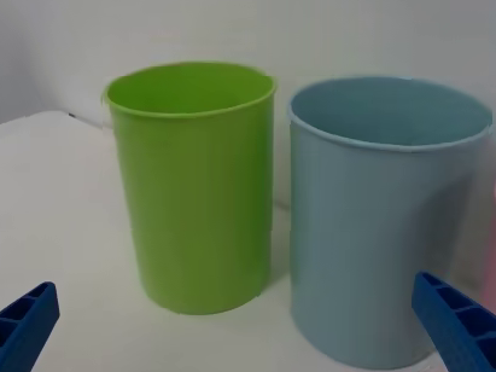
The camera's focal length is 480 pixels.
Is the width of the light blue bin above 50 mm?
Yes.
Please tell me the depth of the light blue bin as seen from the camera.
359 mm.
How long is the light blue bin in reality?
265 mm.
